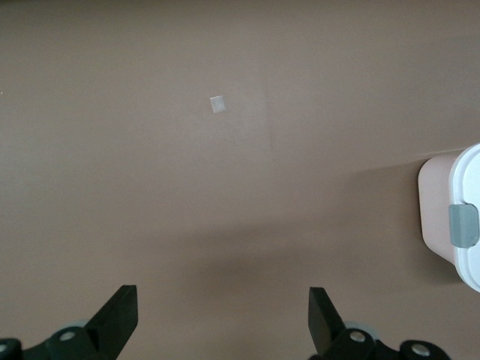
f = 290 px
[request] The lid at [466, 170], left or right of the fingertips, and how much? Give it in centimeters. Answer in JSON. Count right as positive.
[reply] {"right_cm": 33.4}
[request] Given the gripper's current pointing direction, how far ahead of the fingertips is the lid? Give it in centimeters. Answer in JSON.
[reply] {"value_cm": 26.0}
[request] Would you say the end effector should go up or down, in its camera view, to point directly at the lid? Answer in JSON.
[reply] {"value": "up"}
